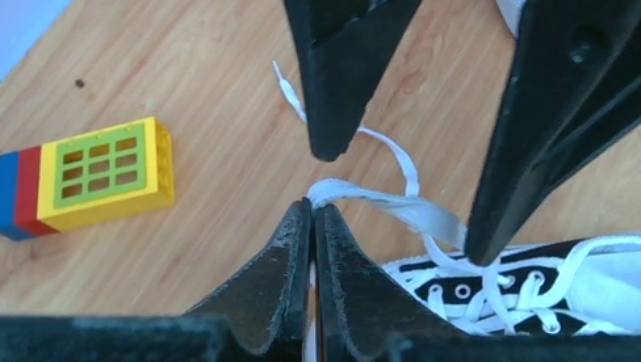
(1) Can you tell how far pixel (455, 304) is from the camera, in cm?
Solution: roughly 33 centimeters
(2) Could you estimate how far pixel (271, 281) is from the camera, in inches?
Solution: roughly 4 inches
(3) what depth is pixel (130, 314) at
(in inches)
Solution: roughly 16 inches
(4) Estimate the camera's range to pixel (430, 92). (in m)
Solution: roughly 0.44 meters
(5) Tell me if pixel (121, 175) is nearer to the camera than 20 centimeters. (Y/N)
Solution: N
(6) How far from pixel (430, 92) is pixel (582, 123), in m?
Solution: roughly 0.31 meters
